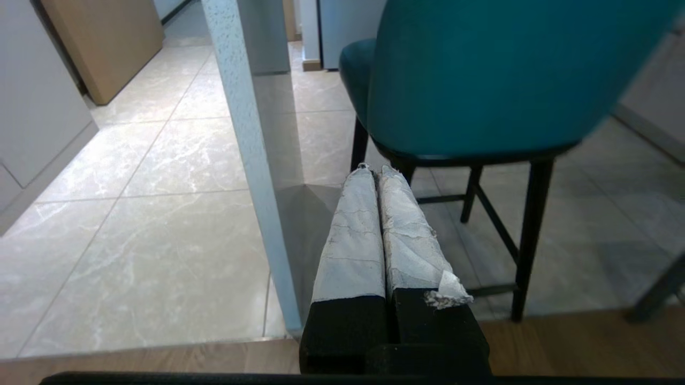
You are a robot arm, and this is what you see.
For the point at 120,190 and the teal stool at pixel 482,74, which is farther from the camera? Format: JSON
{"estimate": "point at 120,190"}
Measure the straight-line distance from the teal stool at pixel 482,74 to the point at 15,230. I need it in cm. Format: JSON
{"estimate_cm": 158.8}
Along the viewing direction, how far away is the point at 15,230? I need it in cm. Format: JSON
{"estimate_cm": 122.1}
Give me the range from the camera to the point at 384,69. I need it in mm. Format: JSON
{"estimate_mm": 460}
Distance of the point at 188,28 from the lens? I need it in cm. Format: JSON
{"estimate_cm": 301.6}
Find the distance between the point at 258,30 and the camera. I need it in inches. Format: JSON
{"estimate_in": 20.8}
